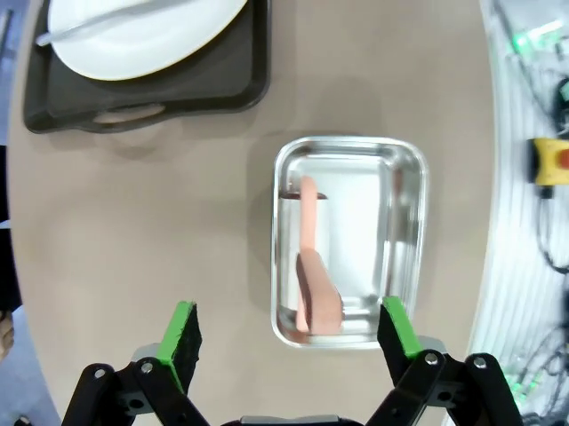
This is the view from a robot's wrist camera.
Question: For pixel column 163, row 411 and pixel column 113, row 118, which is farther from the camera? Tell me briefly.
Answer: That's pixel column 113, row 118.

Question: distance camera pixel column 237, row 388
Tell me briefly.
Answer: About 34.4 cm.

Question: Along the viewing direction, how far away is the plate @ column 143, row 35? Tell me briefly.
Answer: It's 26.7 cm away.

Question: I'd like the distance from the camera to pixel column 264, row 121. Tell me briefly.
Answer: Maybe 30.0 cm.

Question: What is the distance between the camera and pixel column 228, row 76? Tell me briefly.
Answer: The camera is 29.0 cm from pixel column 228, row 76.

